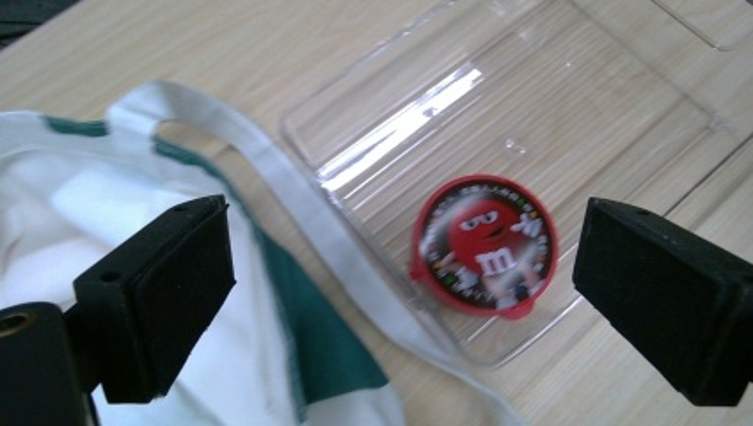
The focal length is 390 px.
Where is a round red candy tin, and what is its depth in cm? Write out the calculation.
Pixel: (485, 235)
Endpoints: (418, 223), (555, 268)
Apparent span = √((555 - 418)² + (268 - 223)²) = 144 px
True span ≈ 6.4 cm
Distance = focal length · true span / apparent span = 390 · 6.4 / 144 = 17.3 cm
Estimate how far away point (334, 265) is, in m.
0.252
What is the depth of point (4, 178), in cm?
22.9
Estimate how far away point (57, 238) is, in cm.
23.7
